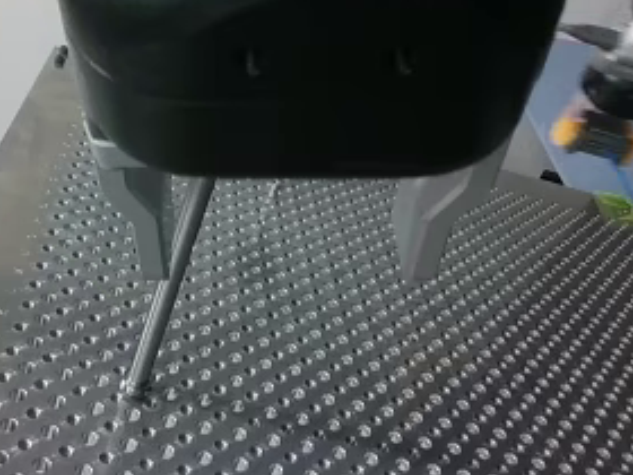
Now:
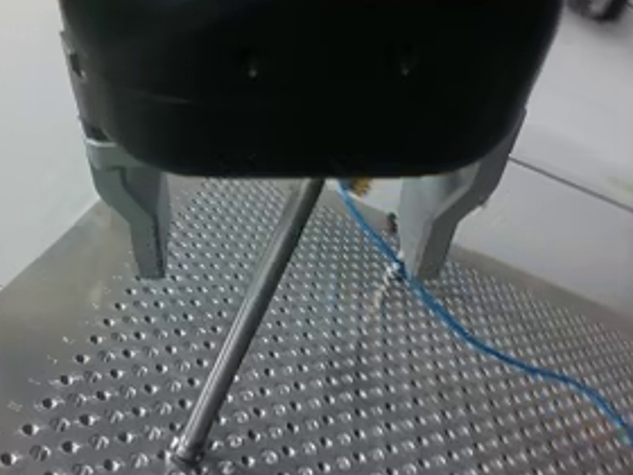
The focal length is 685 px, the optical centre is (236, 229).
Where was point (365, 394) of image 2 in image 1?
[274, 297]
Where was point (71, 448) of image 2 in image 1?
[42, 385]
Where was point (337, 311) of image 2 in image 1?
[238, 220]
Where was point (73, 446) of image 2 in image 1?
[44, 382]
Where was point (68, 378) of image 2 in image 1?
[22, 325]
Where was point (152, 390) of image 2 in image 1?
[96, 318]
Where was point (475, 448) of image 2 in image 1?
[365, 322]
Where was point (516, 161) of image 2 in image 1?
hidden
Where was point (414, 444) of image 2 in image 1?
[317, 328]
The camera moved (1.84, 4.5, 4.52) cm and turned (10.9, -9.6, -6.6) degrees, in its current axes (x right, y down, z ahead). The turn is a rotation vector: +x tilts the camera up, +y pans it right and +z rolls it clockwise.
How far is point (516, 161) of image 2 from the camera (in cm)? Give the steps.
Match in image 1: hidden, so can't triangulate
Depth by eye ≈ 117.2 cm
